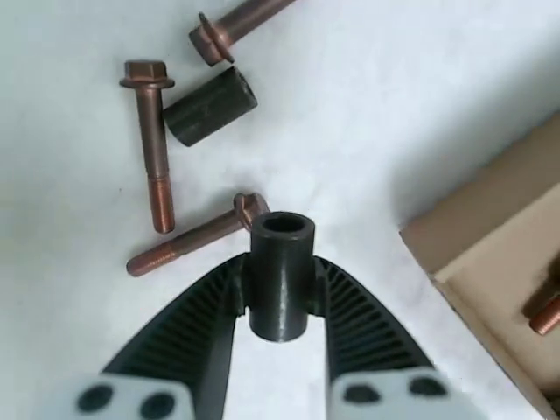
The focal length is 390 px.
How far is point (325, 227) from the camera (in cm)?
17.9
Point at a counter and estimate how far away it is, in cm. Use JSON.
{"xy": [394, 105], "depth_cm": 16.1}
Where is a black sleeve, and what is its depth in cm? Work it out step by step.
Pixel: (282, 280)
Endpoints: (287, 212), (287, 341)
Size in pixels = 341 - 212 = 129 px
True size: about 4.1 cm
Depth = focal length * true size / size in pixels = 390 * 4.1 / 129 = 12.4 cm
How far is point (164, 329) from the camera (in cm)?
9.5
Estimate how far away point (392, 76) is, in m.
0.157
